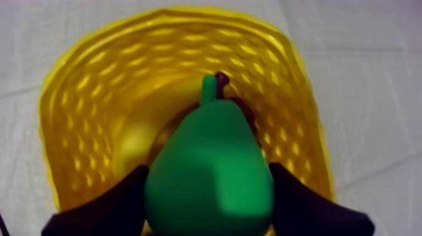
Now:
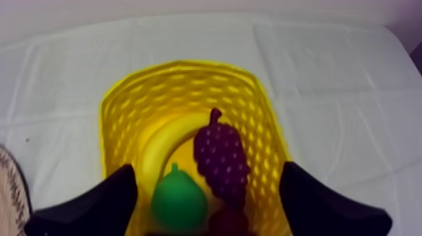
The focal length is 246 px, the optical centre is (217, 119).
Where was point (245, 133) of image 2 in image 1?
[260, 110]
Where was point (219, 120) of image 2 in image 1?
[225, 89]
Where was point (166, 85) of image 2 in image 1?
[144, 44]
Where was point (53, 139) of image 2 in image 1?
[10, 116]
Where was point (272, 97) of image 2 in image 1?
hidden
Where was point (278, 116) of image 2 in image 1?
hidden
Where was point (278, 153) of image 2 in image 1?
[308, 157]
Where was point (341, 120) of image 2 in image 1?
[372, 87]
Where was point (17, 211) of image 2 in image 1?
out of view
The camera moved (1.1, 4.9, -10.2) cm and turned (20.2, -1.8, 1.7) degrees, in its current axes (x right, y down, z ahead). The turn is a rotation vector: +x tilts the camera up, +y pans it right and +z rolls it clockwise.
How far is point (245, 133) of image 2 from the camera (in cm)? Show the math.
In image 1: (260, 110)
Lens distortion: small
Corrected for the turn = (260, 110) rotated by (-20.2, 1.8, -1.7) degrees = (272, 198)
Disparity in y = 198 - 133 = 65 px
Pixels from centre = 198 - 119 = 79 px
Depth = (focal length × move down - pixels from centre × move ahead) / disparity = (246 × 4.9 - 79 × (-10.2)) / 65 = (1205.4 - (-805.8)) / 65 = 2011.2 / 65 = 30.9 cm
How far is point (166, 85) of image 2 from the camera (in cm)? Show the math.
In image 1: (144, 44)
Lens distortion: too large to triangulate
Depth ≈ 28.3 cm
